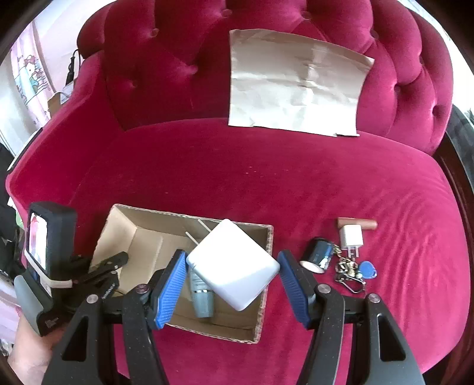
Edge to edge, the white square power adapter spans 49 millimetres.
From the camera's viewpoint, the closer of the white square power adapter and the box is the white square power adapter.
